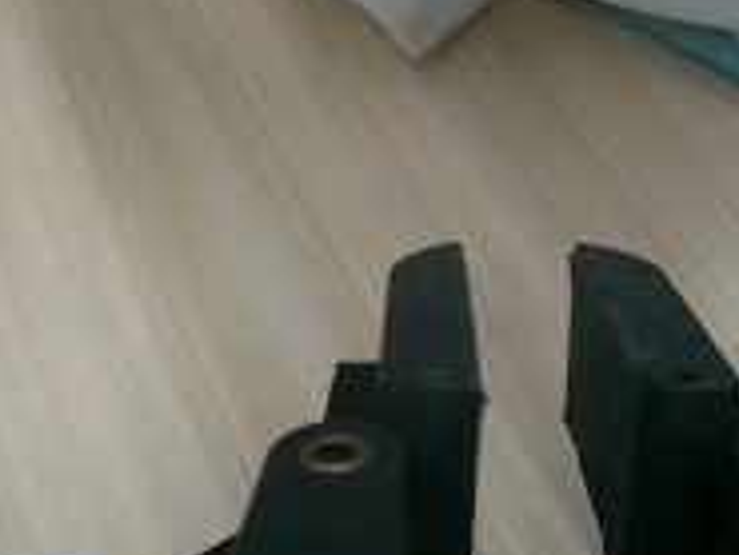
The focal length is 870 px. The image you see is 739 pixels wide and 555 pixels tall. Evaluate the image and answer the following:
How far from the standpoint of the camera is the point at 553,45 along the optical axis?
176mm

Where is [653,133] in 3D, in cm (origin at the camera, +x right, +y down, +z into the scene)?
(5.6, -2.8, 16.6)

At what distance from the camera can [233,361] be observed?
6.12 inches

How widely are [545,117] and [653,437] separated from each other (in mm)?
106

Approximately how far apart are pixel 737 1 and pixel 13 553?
0.508ft

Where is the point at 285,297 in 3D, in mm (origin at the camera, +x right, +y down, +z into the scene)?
(-15, 4, 159)

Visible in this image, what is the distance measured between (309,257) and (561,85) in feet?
0.20

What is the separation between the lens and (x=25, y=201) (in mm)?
172

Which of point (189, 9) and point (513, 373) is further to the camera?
point (189, 9)

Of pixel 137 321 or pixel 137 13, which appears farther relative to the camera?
pixel 137 13

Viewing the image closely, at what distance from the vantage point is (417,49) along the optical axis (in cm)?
17.1

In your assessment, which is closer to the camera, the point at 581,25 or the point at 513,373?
the point at 513,373

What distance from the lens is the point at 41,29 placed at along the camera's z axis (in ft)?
0.62

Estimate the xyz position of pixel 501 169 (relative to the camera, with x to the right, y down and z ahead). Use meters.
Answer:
(0.026, -0.021, 0.166)

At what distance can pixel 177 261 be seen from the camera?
0.539 ft

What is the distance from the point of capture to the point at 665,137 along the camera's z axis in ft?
0.54

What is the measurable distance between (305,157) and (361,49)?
2.8cm

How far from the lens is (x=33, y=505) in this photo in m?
0.15

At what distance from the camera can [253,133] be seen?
0.17 metres

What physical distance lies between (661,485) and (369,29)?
0.13m

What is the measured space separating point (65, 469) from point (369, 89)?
3.55 inches
